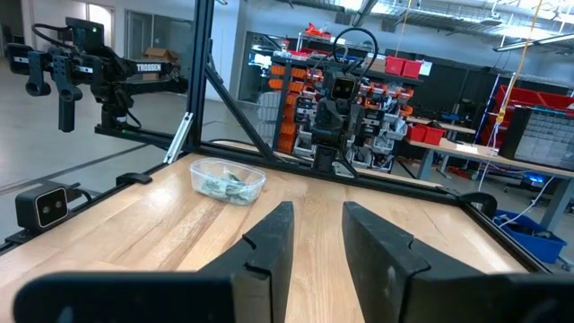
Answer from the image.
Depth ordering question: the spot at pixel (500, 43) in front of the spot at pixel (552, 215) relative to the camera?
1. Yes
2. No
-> 2
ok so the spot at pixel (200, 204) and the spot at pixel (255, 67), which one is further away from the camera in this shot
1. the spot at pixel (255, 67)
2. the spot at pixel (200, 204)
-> 1
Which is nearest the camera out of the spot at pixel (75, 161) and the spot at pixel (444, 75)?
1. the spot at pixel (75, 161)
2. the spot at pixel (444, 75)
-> 1
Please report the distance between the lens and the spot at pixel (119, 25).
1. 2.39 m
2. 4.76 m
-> 2
